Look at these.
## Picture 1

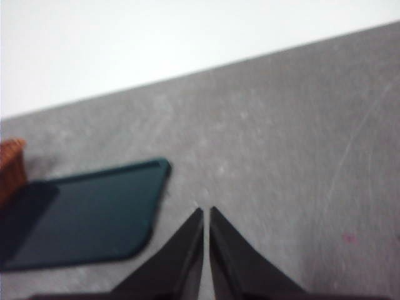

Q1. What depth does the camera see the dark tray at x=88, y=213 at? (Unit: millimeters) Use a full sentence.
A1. Seen from the camera, the dark tray at x=88, y=213 lies at a depth of 364 millimetres.

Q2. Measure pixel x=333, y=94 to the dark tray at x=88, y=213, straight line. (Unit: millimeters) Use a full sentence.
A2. The actual distance between pixel x=333, y=94 and the dark tray at x=88, y=213 is close to 393 millimetres.

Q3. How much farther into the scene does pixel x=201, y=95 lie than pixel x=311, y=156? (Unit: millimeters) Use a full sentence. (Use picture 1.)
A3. The difference in camera distance, pixel x=201, y=95 minus pixel x=311, y=156, is 255 millimetres.

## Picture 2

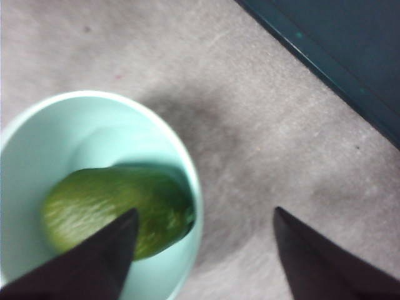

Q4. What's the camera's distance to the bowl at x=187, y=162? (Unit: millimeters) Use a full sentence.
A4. The camera sees the bowl at x=187, y=162 at a depth of 131 millimetres.

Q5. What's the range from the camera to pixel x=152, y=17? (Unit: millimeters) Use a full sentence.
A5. The range from the camera to pixel x=152, y=17 is 198 millimetres.

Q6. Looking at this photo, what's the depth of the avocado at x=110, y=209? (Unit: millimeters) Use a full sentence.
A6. Measured from the camera, the avocado at x=110, y=209 is 141 millimetres away.

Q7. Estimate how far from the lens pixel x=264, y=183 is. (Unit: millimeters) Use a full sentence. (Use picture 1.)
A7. In camera coordinates, pixel x=264, y=183 has a depth of 319 millimetres.

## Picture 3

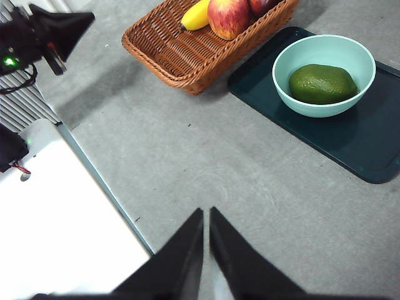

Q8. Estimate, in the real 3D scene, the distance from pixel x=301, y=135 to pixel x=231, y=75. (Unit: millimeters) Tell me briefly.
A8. Straight-line distance, pixel x=301, y=135 to pixel x=231, y=75: 158 millimetres.

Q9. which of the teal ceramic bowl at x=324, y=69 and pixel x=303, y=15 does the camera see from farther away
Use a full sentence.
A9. Checking the teal ceramic bowl at x=324, y=69 against pixel x=303, y=15, the farther from the camera turns out to be pixel x=303, y=15.

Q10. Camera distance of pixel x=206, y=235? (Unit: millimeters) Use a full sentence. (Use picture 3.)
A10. The range from the camera to pixel x=206, y=235 is 347 millimetres.

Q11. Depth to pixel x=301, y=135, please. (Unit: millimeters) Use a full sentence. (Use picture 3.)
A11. The photo places pixel x=301, y=135 at a depth of 378 millimetres.

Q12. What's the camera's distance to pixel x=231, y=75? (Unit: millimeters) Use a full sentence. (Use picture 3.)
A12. The camera depth at pixel x=231, y=75 is 461 millimetres.

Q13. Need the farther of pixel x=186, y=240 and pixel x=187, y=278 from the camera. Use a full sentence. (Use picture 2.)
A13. Measured from the camera, the farther of pixel x=186, y=240 and pixel x=187, y=278 is pixel x=187, y=278.

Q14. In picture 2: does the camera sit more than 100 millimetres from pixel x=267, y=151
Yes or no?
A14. Yes.

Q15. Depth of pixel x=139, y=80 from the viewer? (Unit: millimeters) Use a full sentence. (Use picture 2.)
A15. From the lens, pixel x=139, y=80 is about 197 millimetres away.

